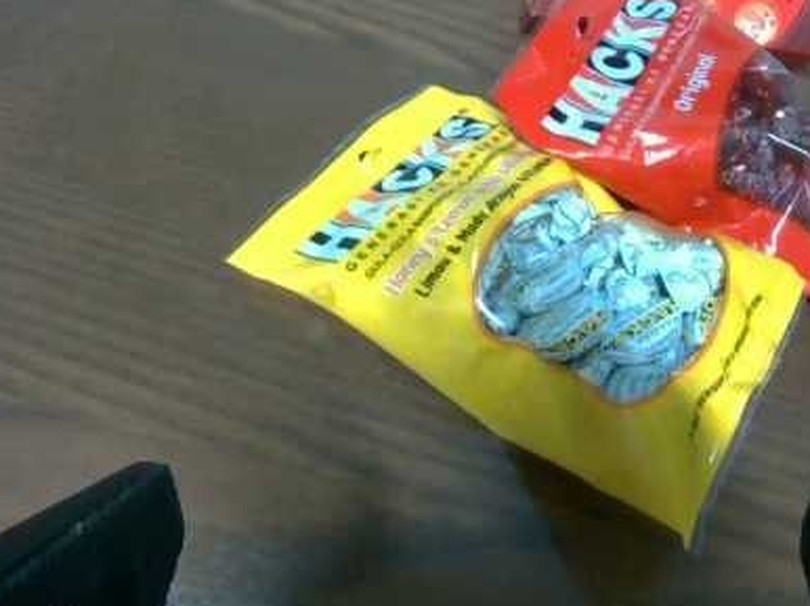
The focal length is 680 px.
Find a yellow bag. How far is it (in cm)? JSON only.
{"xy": [592, 323], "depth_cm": 18.8}
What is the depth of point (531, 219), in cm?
20.6
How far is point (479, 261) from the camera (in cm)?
20.0
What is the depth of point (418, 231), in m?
0.209
